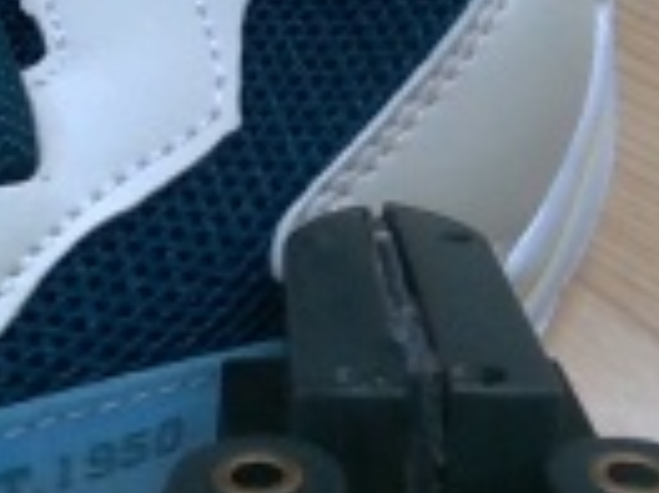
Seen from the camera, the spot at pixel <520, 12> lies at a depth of 104 mm.
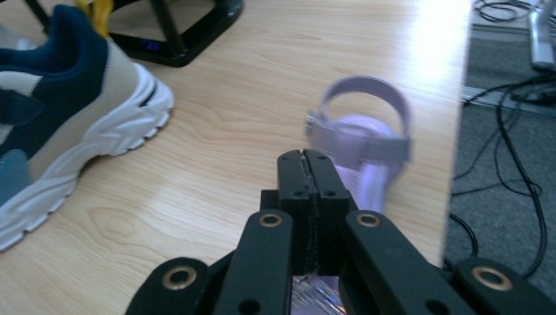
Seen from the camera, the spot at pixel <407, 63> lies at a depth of 290 mm.
